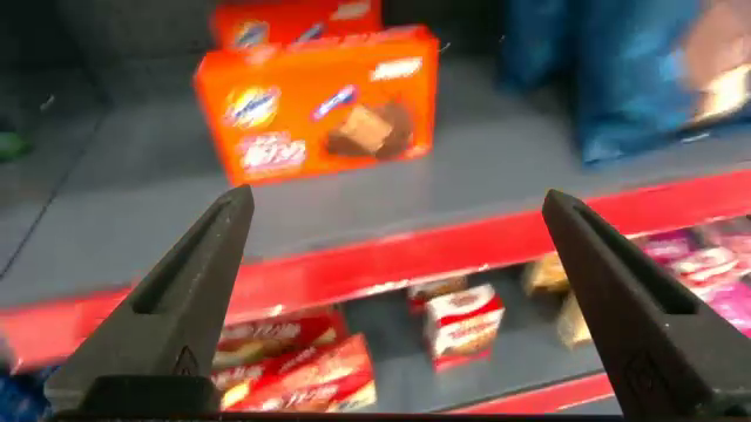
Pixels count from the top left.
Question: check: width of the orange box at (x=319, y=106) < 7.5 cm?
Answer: No.

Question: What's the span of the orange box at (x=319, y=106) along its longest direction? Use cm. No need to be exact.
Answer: 18 cm end to end.

